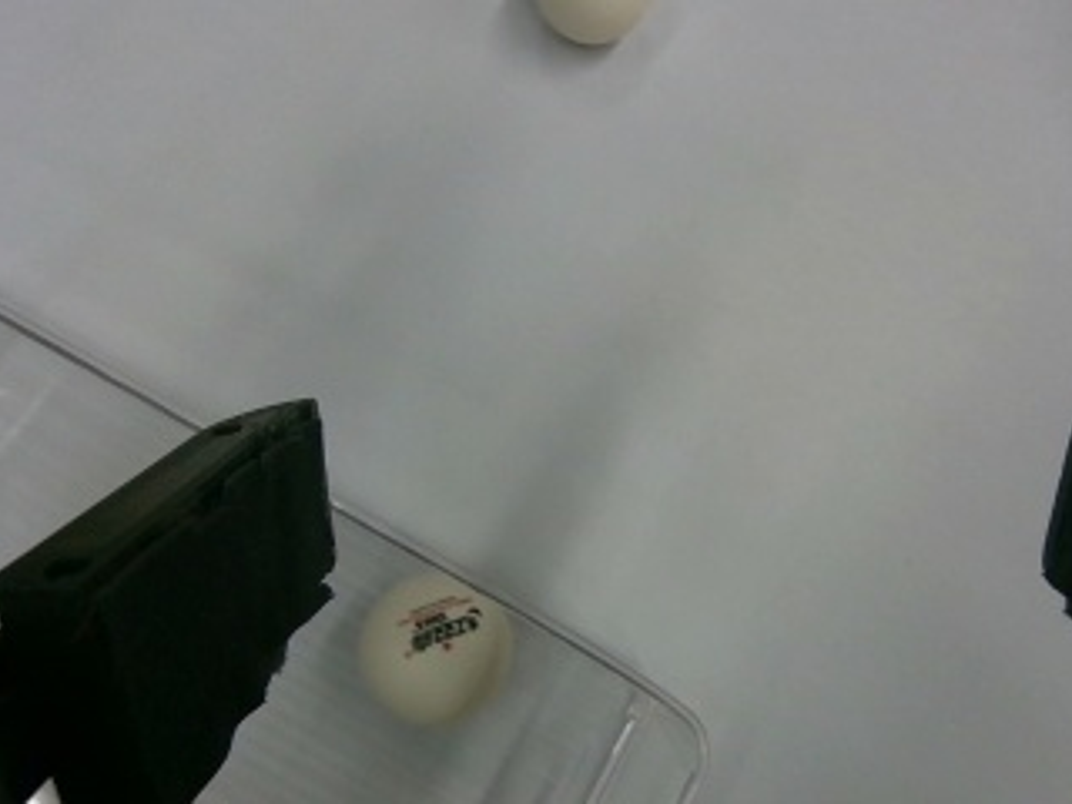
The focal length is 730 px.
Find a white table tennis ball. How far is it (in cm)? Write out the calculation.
Pixel: (433, 644)
Edge pixels: (384, 597), (486, 698)
Size in the image = √((486 - 384)² + (698 - 597)²) = 144 px
Actual size ≈ 3.6 cm
Depth = focal length · actual size / size in the image = 730 · 3.6 / 144 = 18.2 cm
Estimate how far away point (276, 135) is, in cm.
24.1
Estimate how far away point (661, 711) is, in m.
0.224
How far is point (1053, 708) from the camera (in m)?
0.238
